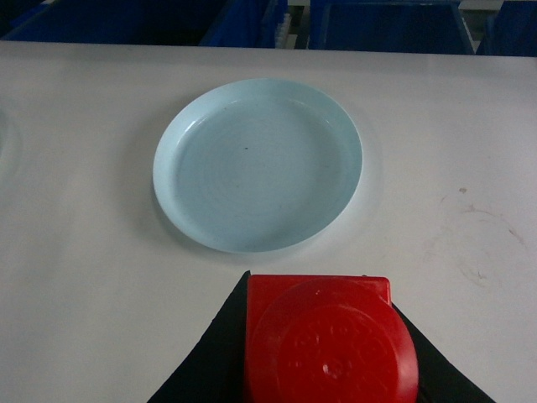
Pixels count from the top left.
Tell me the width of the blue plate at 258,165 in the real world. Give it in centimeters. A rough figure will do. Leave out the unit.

18

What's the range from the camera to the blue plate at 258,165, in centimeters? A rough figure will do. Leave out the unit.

31

